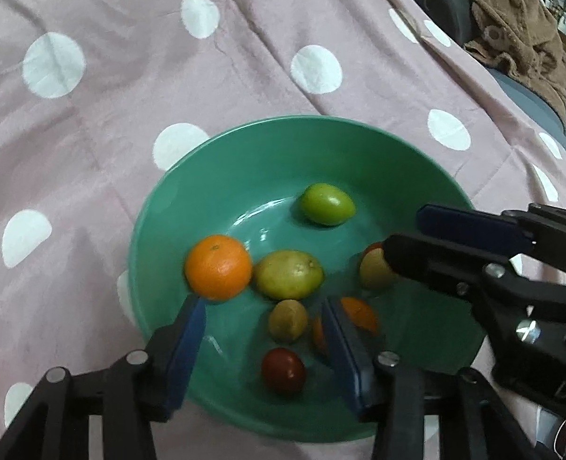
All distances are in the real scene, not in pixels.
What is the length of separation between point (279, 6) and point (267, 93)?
0.129 metres

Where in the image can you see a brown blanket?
(515, 30)

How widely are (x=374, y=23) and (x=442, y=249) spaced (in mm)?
376

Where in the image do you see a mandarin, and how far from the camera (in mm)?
(219, 269), 179 mm

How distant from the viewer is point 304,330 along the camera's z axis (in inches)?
7.15

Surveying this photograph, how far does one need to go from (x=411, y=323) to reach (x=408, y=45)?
37.7 cm

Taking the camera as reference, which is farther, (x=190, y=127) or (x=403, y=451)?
(x=190, y=127)

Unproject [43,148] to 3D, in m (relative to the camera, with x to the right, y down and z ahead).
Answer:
(-0.239, -0.083, 0.207)

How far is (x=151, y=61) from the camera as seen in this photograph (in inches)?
10.56

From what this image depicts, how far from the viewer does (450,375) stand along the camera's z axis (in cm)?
6.9

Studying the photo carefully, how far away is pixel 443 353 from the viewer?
4.98 inches

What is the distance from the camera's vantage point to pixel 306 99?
0.332m

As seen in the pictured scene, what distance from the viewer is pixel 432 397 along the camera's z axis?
0.062m

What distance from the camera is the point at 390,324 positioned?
0.184 meters

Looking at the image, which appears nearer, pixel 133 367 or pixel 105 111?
pixel 133 367

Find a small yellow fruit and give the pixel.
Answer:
(287,320)

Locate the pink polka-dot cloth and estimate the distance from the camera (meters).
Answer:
[125,16], 0.210 meters

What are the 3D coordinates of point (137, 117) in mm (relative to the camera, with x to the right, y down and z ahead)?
(-163, -129, 279)

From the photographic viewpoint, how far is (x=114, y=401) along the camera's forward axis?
2.09 inches

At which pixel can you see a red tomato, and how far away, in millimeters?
(283,370), 154 millimeters

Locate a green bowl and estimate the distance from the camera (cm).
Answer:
(247, 148), 20.5 cm

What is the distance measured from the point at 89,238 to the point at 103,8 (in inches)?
9.33

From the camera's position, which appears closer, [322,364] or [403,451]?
[403,451]
